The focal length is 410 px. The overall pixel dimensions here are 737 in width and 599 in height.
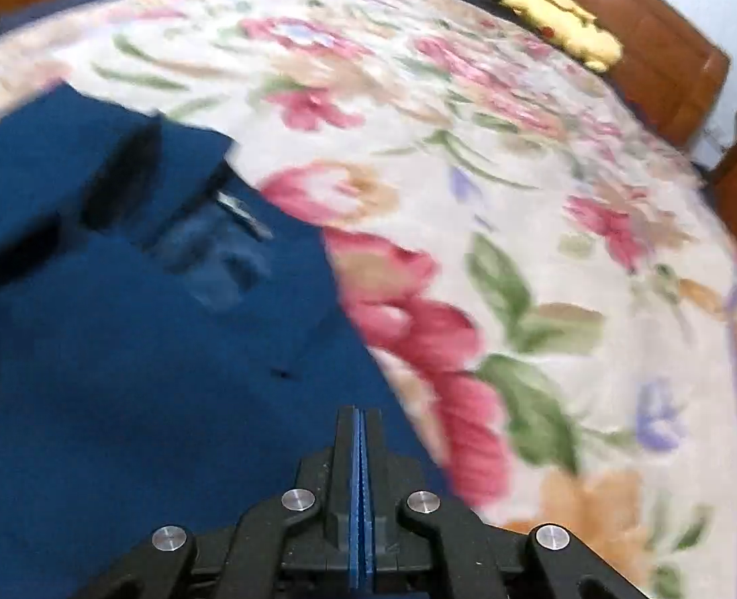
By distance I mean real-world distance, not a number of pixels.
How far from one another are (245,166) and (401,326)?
0.598 feet

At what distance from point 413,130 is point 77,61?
1.394 ft

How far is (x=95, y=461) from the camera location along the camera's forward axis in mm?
114

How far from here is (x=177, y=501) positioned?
0.115m

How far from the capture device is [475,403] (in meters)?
0.246

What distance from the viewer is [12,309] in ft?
0.462

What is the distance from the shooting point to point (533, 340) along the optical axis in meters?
0.294

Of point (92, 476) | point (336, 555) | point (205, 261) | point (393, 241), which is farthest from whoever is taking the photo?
point (393, 241)

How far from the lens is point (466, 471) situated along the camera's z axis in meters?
0.214

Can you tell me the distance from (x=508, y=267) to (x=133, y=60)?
1.562 ft

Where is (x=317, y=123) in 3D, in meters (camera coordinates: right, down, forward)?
(-0.051, -0.177, 0.388)

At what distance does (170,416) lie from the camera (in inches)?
5.11

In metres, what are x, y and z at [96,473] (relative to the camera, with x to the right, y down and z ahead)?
(-0.095, 0.060, 0.112)

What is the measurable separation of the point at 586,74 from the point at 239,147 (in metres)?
1.301

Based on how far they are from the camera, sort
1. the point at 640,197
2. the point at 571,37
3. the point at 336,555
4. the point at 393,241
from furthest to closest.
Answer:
the point at 571,37
the point at 640,197
the point at 393,241
the point at 336,555

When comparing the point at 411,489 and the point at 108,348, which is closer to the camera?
the point at 411,489

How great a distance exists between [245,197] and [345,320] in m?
0.119

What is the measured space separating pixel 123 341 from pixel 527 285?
0.994 feet

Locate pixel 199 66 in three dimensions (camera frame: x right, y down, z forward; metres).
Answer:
(-0.194, -0.275, 0.399)

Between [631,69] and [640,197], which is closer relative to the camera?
[640,197]

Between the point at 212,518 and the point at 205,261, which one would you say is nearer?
the point at 212,518

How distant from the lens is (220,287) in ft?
0.742

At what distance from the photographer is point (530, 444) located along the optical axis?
234 mm
